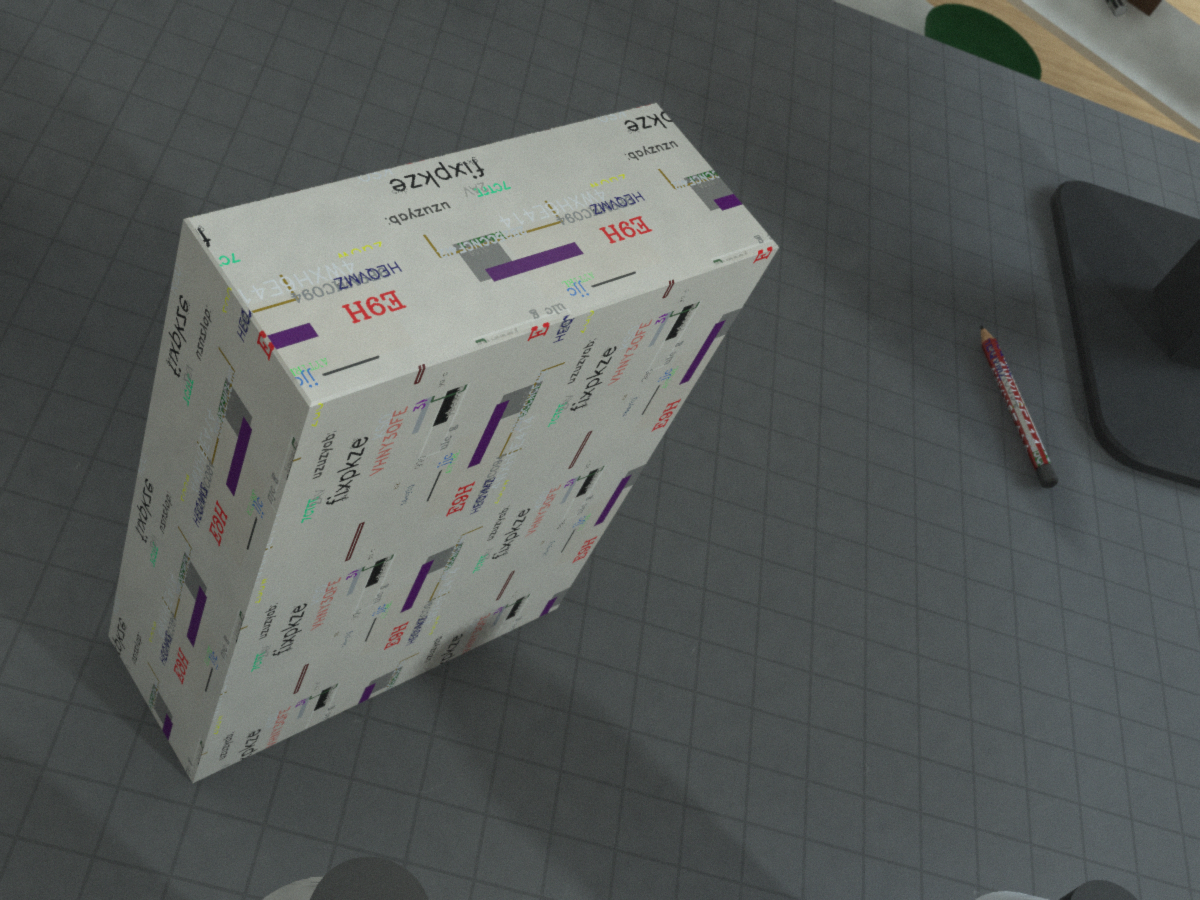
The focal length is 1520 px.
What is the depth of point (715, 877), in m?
0.578
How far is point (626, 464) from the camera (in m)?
0.536
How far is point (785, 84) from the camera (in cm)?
89.9
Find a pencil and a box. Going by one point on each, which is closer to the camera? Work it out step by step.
Pencil: pixel (1018, 411), depth ≈ 78.5 cm
Box: pixel (410, 415), depth ≈ 40.4 cm
Comparison: 40.4 < 78.5
Closer: box
